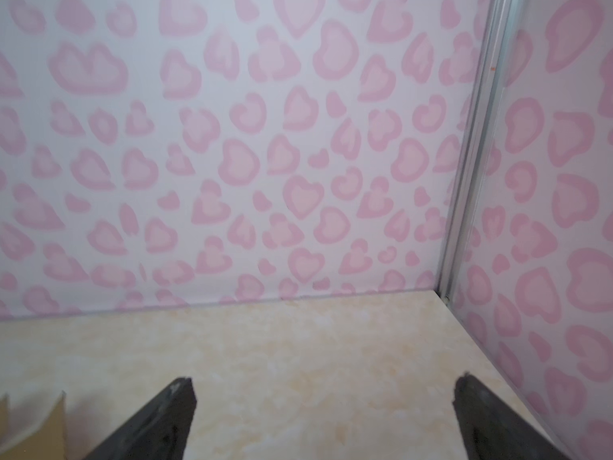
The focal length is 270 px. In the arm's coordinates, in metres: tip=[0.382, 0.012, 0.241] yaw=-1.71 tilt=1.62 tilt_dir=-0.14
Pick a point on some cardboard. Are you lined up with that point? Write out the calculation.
Cardboard: at (35, 458)
Where the gripper would land if lowered straight down: below the image
Gap right in the image: about -0.290 m
Gap up in the image: about 0.092 m
Image right, in the arm's axes = (cos(yaw), sin(yaw)) = (cos(-1.71), sin(-1.71)) = (-0.139, -0.990)
Image up, in the arm's axes = (-sin(yaw), cos(yaw)) = (0.990, -0.139)
Move = gap right * image right + gap up * image up = -0.290 * (-0.139, -0.990) + 0.092 * (0.990, -0.139) = (0.131, 0.274) m
Target = tip + move = (0.382, 0.012) + (0.131, 0.274) = (0.513, 0.286) m
Distance to move = sqrt(0.131^2 + 0.274^2) = 0.304 m
Lined up (within 0.02 m)? 0.304 >= 0.02, so no
